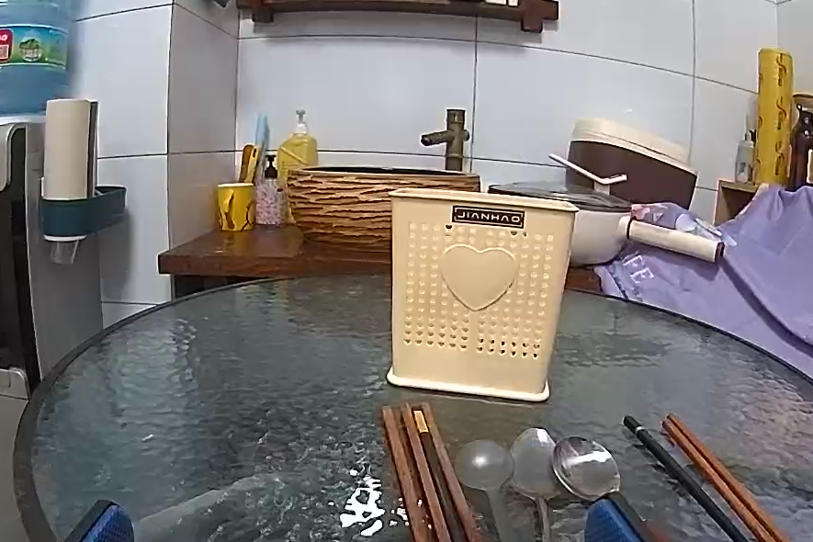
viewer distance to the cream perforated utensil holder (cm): 41.4
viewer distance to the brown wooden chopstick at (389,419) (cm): 39.8
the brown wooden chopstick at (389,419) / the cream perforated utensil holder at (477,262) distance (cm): 13.3
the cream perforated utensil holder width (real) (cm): 13.1
